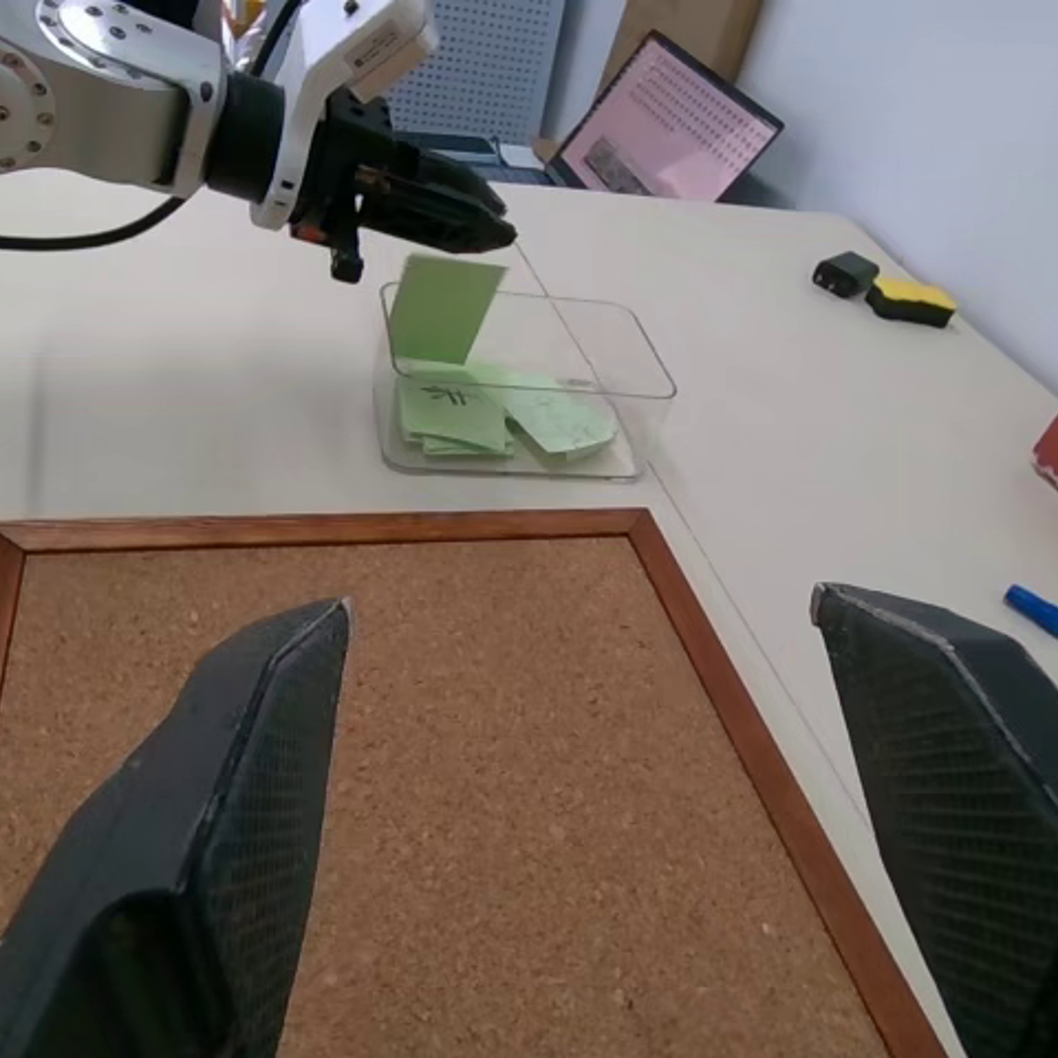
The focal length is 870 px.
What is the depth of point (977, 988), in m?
0.071
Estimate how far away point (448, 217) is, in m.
0.389
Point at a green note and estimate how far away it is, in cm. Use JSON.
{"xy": [448, 296], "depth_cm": 46.6}
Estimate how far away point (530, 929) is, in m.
0.265
